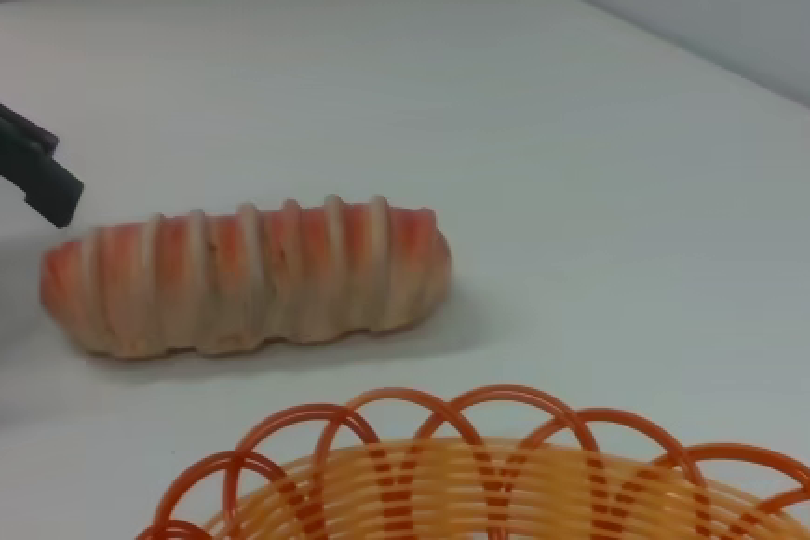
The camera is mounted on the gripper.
* **the white bench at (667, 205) depth value:** 51 cm.
* **the elongated cream toy loaf span:** 14 cm.
* **width of the elongated cream toy loaf:** 5 cm.
